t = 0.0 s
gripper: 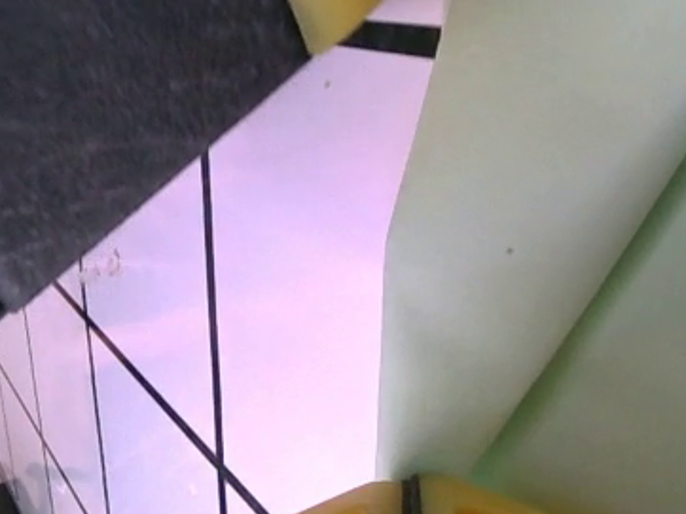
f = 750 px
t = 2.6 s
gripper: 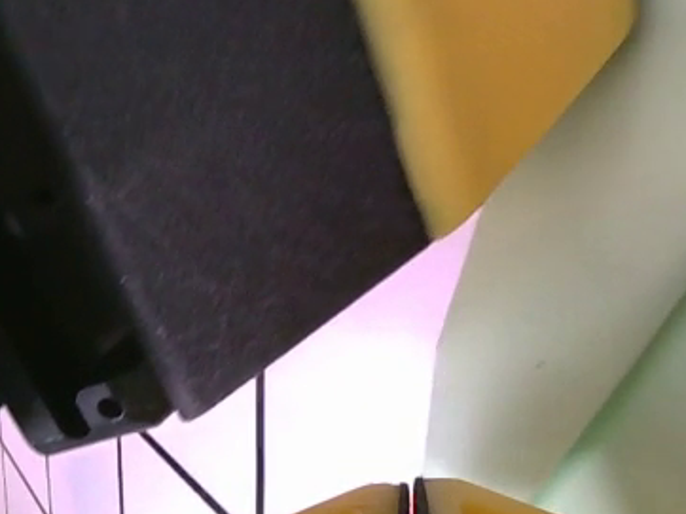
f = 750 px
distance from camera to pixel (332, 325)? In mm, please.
It's roughly 152 mm from the lens.
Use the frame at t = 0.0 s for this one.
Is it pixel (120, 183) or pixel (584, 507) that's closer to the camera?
The nearer one is pixel (120, 183).
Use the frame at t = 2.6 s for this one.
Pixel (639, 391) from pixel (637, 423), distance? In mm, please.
4 mm
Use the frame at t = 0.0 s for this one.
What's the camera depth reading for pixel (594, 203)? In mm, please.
Maybe 75 mm.
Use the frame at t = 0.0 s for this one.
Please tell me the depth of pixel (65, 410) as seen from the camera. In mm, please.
Around 312 mm.
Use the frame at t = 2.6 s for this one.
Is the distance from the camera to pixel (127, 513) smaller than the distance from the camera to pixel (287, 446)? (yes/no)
no
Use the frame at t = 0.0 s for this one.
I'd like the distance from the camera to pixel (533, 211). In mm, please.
I'd say 81 mm.
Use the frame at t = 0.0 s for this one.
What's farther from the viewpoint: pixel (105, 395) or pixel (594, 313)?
Farther: pixel (105, 395)
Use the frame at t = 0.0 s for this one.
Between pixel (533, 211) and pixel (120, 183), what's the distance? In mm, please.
Looks like 45 mm.
